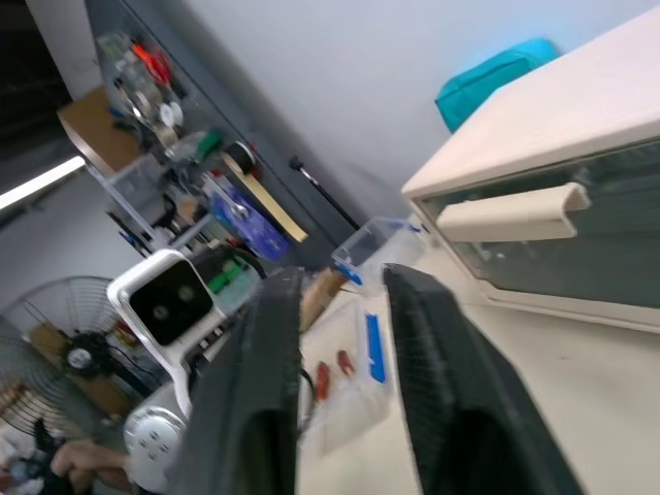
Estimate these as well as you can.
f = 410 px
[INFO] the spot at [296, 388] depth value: 6.6 centimeters
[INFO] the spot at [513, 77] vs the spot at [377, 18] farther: The spot at [377, 18]
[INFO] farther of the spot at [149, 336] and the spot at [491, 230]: The spot at [491, 230]
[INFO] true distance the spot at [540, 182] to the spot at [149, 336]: 27.3 centimeters
